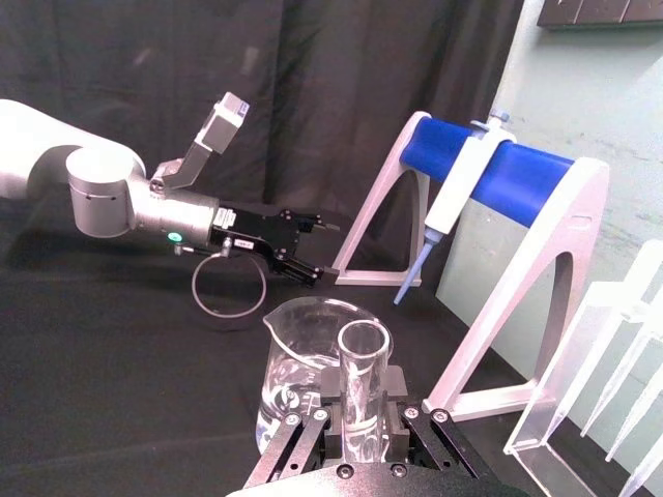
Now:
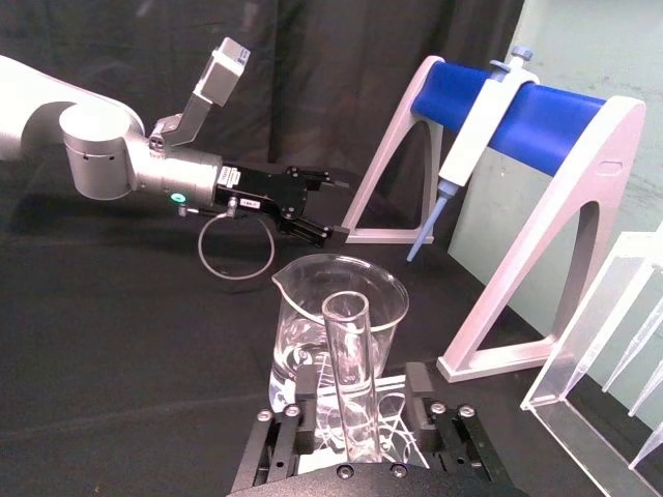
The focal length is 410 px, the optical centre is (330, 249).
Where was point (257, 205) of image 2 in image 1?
[251, 246]
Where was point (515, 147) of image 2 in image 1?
[495, 199]
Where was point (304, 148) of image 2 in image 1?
[297, 190]
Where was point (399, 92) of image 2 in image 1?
[390, 140]
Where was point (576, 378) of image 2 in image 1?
[556, 422]
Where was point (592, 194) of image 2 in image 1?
[565, 245]
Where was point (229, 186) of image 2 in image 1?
[224, 227]
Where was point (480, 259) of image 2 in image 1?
[465, 302]
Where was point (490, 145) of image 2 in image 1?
[472, 196]
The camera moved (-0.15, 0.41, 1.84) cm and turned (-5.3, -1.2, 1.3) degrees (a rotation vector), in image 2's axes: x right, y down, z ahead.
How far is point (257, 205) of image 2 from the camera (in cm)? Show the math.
In image 1: (251, 246)
Lens distortion: small
Without the rotation = (251, 246) rotated by (5.3, 1.2, -1.3) degrees = (259, 210)
Shift in y = 210 - 205 = 5 px, too small to triangulate
Estimated depth ≈ 44.2 cm
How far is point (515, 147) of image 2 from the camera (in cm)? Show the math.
In image 1: (495, 199)
Lens distortion: small
Without the rotation = (495, 199) rotated by (5.3, 1.2, -1.3) degrees = (506, 155)
Shift in x = 506 - 515 = -9 px, too small to triangulate
Estimated depth ≈ 38.8 cm
